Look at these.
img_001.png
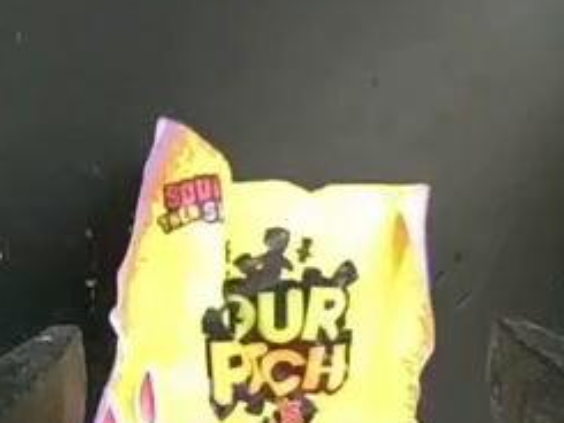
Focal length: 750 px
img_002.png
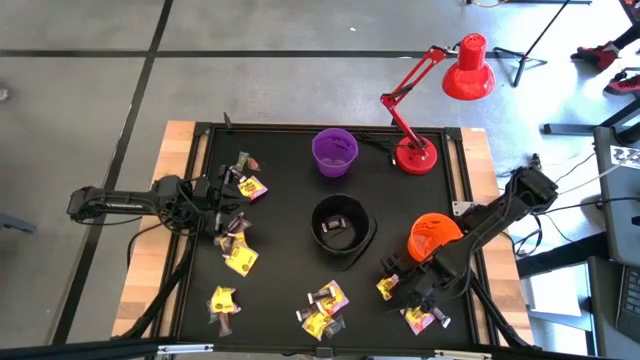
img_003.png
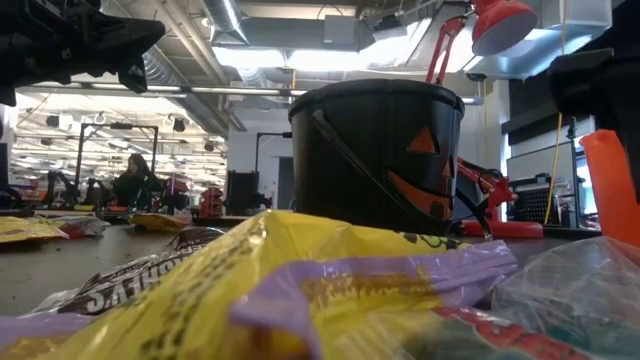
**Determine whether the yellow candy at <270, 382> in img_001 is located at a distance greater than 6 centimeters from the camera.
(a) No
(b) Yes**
b

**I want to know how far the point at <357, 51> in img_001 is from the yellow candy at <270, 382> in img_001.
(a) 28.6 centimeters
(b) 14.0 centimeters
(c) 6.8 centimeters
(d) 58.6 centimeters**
c

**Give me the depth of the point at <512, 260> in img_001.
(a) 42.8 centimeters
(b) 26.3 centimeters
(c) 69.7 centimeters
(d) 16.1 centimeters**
d

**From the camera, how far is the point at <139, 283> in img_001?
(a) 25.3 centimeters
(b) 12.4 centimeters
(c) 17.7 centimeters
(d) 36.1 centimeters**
b

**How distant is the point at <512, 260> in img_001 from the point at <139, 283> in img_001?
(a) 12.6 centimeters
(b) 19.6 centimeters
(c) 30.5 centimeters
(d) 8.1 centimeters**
d

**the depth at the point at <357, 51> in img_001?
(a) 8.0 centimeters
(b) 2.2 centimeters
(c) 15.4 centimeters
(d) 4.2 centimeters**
c

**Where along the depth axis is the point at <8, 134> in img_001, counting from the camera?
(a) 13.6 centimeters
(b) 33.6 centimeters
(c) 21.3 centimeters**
a

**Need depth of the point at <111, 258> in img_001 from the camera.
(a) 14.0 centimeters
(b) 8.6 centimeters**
a

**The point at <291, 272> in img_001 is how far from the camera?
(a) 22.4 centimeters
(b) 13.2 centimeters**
b

